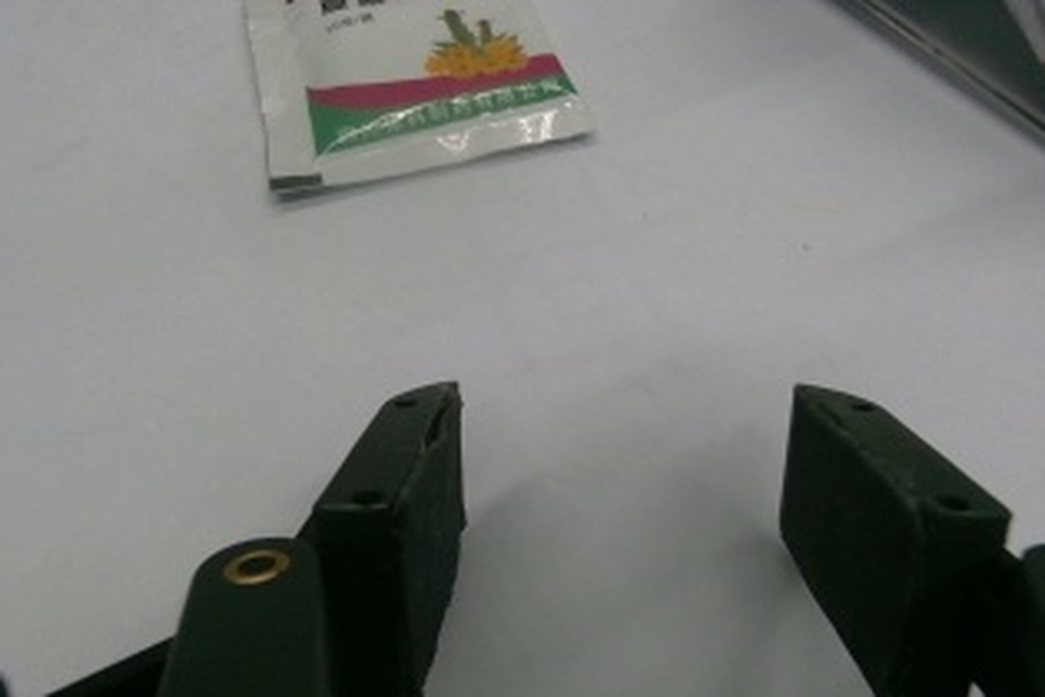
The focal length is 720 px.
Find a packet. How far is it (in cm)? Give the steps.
Pixel: (409, 84)
Opposite edges: (264, 97), (554, 57)
Span in pixels = √((554 - 264)² + (97 - 57)²) = 293 px
Actual span ≈ 7.0 cm
Distance from the camera = focal length · actual span / span in pixels = 720 · 7.0 / 293 = 17.2 cm
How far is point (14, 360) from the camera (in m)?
0.130
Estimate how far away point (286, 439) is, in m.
0.121
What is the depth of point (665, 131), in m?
0.164
